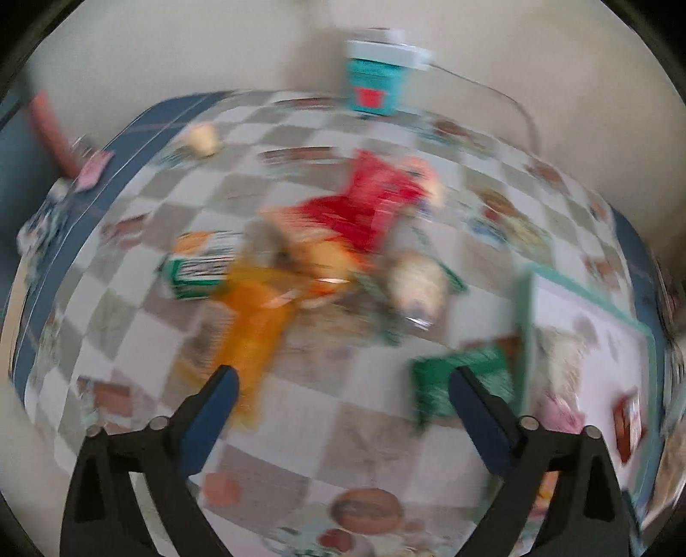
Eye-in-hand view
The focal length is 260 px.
For this photo, is the spot at (x=469, y=453) or the spot at (x=528, y=114) closer to the camera?
spot at (x=469, y=453)
Tell me how far into the scene the spot at (x=120, y=337) sits, measured from the camera. I need it in millimeters. Number only.
179
Say how far the spot at (x=264, y=269) is from the spot at (x=528, y=114). I need it in millimeters. Number only.
485
From the camera, how far is the spot at (x=362, y=234) (millimeters)? Number only.
188
The spot at (x=362, y=234) from the spot at (x=478, y=475), distance (millimeters)? Number only.
207
Camera distance of the spot at (x=430, y=498) (millimeters)? Number only.
140
